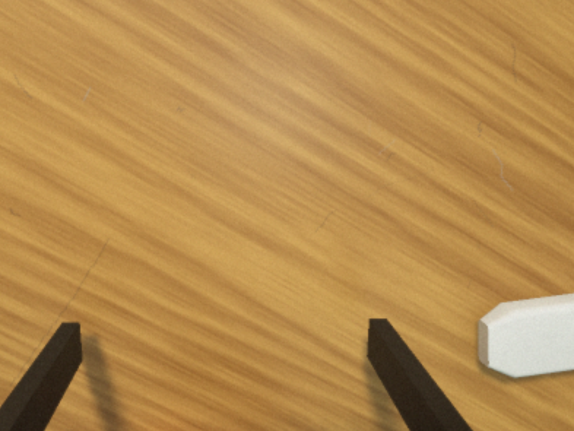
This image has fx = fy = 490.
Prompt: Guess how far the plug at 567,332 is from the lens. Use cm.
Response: 12.7 centimeters.

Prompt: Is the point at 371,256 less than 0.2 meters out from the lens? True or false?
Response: True.

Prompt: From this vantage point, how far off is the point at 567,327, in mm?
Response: 127 millimeters.

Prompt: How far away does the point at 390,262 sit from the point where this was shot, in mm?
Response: 124 millimeters.

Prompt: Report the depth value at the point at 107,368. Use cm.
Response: 11.7 centimeters.

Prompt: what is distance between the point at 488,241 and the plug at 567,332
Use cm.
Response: 2.8 centimeters.

